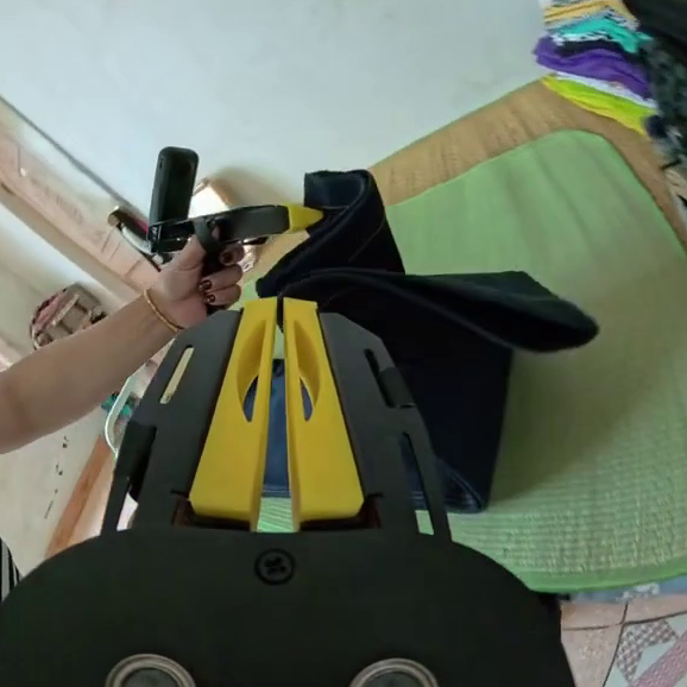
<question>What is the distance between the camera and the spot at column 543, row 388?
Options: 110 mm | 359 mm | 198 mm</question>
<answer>359 mm</answer>
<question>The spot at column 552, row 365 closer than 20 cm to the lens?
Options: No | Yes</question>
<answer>No</answer>
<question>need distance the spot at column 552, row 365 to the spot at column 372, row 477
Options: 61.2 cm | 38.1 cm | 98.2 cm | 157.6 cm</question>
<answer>38.1 cm</answer>
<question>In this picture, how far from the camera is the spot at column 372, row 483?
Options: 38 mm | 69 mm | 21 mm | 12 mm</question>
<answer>69 mm</answer>
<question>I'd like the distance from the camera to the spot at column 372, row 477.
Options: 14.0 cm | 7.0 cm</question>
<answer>7.0 cm</answer>
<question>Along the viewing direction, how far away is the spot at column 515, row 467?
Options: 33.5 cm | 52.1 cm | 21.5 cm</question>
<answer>33.5 cm</answer>
